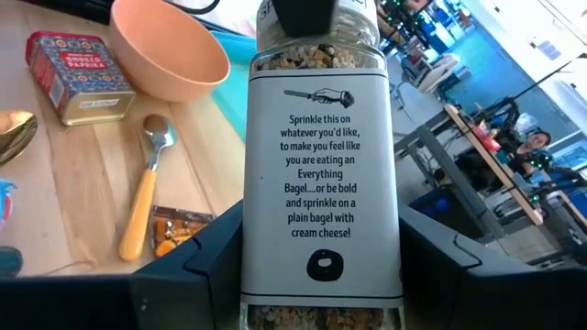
by how far is the small jar at (341,53) above or below the gripper axis in the wrist cam image
(A) down: 5.5 cm
(B) up: 5.5 cm

(B) up: 5.5 cm

Are the gripper fingertips closer than 47 cm to the spoon at (158,126)?
(A) No
(B) Yes

(B) Yes

